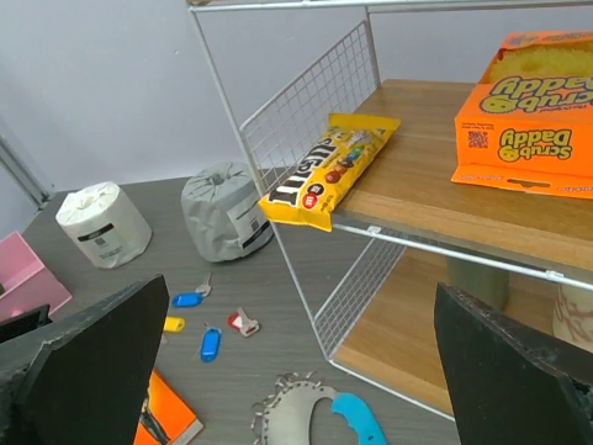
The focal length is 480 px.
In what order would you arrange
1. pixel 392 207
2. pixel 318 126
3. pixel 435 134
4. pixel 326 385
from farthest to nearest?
pixel 318 126
pixel 326 385
pixel 435 134
pixel 392 207

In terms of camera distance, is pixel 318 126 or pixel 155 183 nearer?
pixel 318 126

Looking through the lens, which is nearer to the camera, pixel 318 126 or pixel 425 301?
pixel 425 301

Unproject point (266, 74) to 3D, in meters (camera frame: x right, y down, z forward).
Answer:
(-0.048, -0.239, 0.789)

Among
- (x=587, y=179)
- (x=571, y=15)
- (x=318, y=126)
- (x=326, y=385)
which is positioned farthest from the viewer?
(x=318, y=126)

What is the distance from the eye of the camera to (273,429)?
0.513 meters

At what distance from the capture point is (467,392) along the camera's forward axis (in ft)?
0.384

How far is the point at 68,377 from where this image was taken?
91 mm

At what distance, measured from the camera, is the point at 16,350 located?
9.0 cm

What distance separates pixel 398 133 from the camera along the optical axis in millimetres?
410

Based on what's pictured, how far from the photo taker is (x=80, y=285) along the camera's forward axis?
799 mm

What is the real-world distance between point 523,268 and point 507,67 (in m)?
0.164

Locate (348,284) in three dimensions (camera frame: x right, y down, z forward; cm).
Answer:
(6.8, 8.1, 63.3)

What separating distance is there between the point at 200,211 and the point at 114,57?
14.18 inches

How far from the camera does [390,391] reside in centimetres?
50.3

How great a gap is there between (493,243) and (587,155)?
0.080 metres

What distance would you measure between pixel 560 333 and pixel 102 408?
1.527 feet

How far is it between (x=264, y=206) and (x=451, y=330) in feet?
0.828

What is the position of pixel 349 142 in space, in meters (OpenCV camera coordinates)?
(0.043, -0.065, 0.392)

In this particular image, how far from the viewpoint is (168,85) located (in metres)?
0.845

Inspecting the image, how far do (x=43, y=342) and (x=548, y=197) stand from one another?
0.998 feet

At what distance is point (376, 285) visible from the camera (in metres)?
0.618

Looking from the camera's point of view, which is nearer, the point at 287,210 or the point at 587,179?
the point at 587,179
